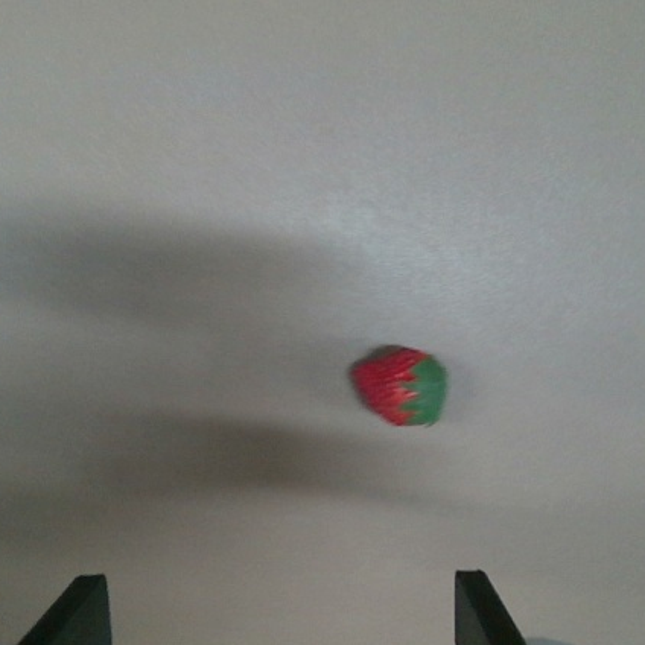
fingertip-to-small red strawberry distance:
9.3 cm
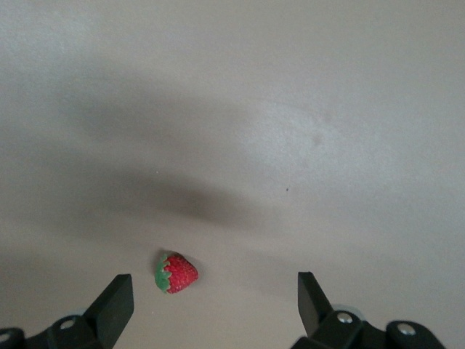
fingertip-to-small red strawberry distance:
8.3 cm
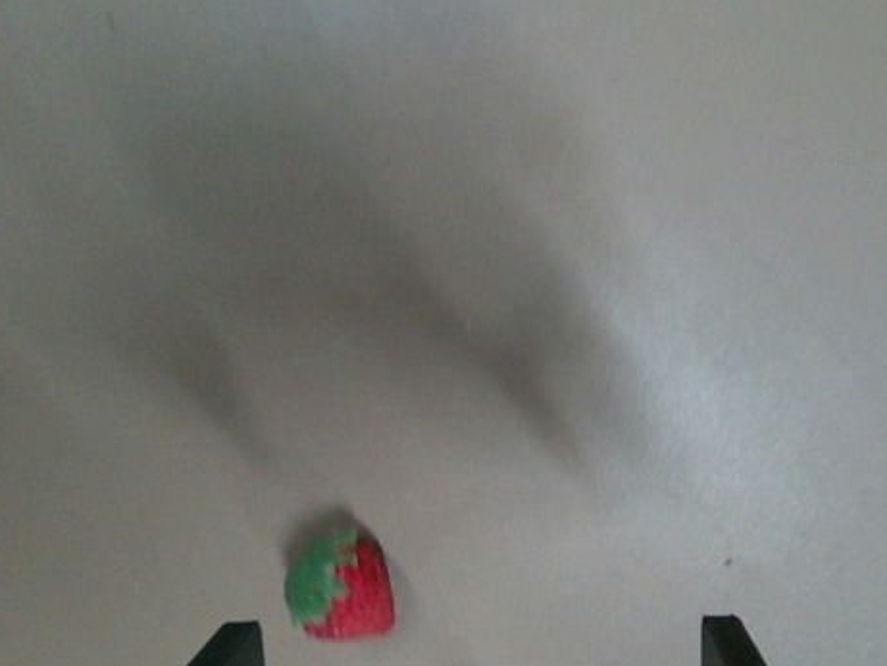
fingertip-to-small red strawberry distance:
6.8 cm
